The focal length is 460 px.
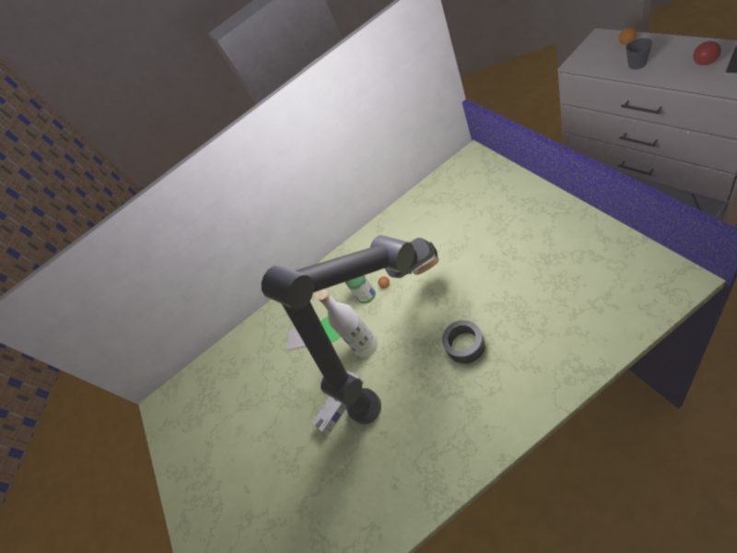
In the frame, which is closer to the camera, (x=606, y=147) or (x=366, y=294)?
(x=366, y=294)

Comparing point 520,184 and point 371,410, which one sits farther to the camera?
point 520,184

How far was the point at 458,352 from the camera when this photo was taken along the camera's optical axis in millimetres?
1211

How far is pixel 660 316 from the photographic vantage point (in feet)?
3.659

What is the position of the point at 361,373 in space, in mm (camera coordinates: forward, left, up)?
(1342, 20, -285)

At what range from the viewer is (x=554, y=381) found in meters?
1.125

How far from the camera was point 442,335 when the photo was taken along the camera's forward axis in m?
1.257

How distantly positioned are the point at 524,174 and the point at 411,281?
528 mm

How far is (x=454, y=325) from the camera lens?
125.9cm

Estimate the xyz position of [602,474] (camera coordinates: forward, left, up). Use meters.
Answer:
(1.757, -0.900, -0.759)

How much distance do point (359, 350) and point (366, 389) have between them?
118 mm

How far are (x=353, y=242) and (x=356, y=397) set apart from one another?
663 mm

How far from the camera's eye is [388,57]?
4.470ft

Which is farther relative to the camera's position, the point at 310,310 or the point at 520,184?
the point at 520,184

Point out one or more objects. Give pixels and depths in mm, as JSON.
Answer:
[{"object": "bottle", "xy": [362, 289], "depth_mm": 1421}, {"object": "tile", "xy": [294, 340], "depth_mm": 1499}]

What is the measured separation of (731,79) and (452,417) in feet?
4.893

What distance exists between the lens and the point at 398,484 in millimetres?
1129

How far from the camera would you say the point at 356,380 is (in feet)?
3.699
